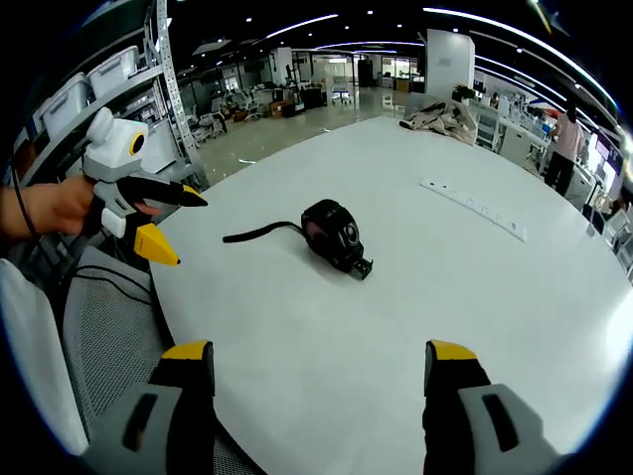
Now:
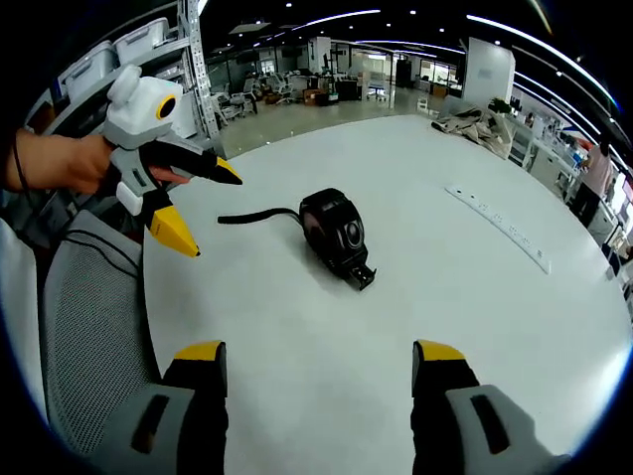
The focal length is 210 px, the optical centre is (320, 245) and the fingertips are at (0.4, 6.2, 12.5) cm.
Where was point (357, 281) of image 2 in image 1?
[359, 272]
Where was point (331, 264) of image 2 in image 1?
[335, 262]
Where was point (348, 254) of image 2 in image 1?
[348, 251]
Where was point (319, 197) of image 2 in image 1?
[318, 208]
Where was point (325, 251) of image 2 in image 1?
[329, 252]
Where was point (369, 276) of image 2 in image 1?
[368, 267]
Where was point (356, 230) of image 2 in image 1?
[353, 230]
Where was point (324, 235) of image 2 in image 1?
[328, 238]
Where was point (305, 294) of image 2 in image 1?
[312, 291]
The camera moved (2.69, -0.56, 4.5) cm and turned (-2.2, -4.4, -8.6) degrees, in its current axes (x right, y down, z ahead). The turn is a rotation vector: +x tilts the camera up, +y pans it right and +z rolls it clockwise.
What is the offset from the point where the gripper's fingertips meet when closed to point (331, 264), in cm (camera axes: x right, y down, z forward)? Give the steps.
In image 1: (335, 262)
Lens distortion: small
With the camera's turn undone = (335, 262) rotated by (2.2, 4.4, 8.6) degrees = (349, 257)
Shift in x = 349 − 331 = 18 px
Pixels from centre = 349 − 320 = 29 px
Depth = (focal length × move right − pixels from centre × move ahead) / shift = (210 × 2.69 − 29 × 4.5) / 18 = (564.9 − 130.5) / 18 = 434.4 / 18 = 24.1 cm
Right of the camera = (x − centre x) × depth / focal length = (331 − 320) × 24.1 / 210 = 1.3 cm
Down from the camera = (y − centre y) × depth / focal length = (264 − 245) × 24.1 / 210 = 2.2 cm
From the fingertips = (right, down, depth) − fingertips = (1.3, 2.2, 24.1) − (0.4, 6.2, 12.5) = (0.9, -4.0, 11.6) cm
Between the fingers? no
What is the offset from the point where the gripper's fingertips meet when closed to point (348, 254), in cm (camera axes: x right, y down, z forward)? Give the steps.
In image 1: (348, 251)
Lens distortion: small
With the camera's turn undone = (348, 251) rotated by (2.2, 4.4, 8.6) degrees = (364, 248)
Shift in x = 364 − 348 = 16 px
Pixels from centre = 364 − 320 = 44 px
Depth = (focal length × move right − pixels from centre × move ahead) / shift = (210 × 2.69 − 44 × 4.5) / 16 = (564.9 − 198) / 16 = 366.9 / 16 = 22.9 cm
Right of the camera = (x − centre x) × depth / focal length = (348 − 320) × 22.9 / 210 = 3.1 cm
Down from the camera = (y − centre y) × depth / focal length = (254 − 245) × 22.9 / 210 = 1.0 cm
From the fingertips = (right, down, depth) − fingertips = (3.1, 1.0, 22.9) − (0.4, 6.2, 12.5) = (2.7, -5.2, 10.4) cm
Between the fingers? no
